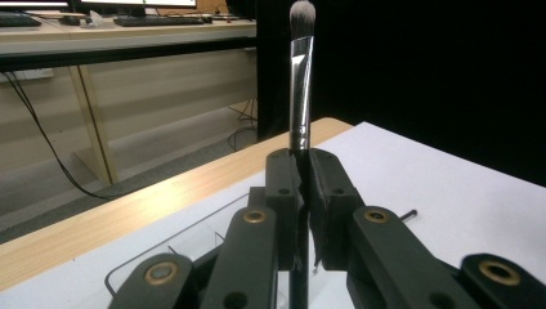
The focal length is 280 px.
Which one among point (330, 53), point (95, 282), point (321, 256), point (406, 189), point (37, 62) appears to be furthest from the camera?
point (330, 53)

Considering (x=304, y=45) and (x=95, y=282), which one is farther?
(x=95, y=282)

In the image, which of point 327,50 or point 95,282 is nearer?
point 95,282

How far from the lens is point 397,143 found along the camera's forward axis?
1.900 ft

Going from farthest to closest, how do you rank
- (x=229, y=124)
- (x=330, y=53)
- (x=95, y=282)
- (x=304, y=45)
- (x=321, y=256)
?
(x=229, y=124) → (x=330, y=53) → (x=95, y=282) → (x=304, y=45) → (x=321, y=256)

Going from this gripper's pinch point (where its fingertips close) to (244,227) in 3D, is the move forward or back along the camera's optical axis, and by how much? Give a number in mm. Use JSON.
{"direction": "back", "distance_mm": 47}

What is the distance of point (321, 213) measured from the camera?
0.269ft

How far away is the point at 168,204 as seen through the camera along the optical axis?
0.41 m

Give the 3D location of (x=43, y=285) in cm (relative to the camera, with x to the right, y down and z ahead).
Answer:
(-21.9, 12.5, 26.4)

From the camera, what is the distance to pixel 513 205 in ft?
1.39

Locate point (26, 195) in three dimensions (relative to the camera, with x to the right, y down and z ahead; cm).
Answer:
(-117.2, 19.3, 131.4)

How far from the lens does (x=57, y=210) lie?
4.113 feet

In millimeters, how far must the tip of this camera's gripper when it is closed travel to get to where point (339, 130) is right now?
568

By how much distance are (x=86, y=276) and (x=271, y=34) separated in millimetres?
1238

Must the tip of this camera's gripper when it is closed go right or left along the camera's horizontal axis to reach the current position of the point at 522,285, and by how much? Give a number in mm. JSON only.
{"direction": "right", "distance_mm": 38}

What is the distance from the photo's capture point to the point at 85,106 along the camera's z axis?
46.27 inches

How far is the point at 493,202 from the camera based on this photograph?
42.7 centimetres

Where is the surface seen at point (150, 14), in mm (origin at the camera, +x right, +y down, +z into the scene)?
(-704, -795, 1578)

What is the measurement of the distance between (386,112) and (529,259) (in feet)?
2.80

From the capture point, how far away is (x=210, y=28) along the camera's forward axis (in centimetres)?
143.5

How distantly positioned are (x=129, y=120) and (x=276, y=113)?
0.74 metres

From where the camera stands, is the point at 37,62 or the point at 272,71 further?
the point at 272,71

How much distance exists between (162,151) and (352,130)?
141.5cm

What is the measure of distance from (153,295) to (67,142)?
141.5cm

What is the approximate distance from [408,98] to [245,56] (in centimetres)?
108.2

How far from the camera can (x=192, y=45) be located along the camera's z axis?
3.402ft

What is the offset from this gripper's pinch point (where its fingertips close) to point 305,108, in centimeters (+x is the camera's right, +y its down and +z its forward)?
(0.4, -2.6, 0.1)
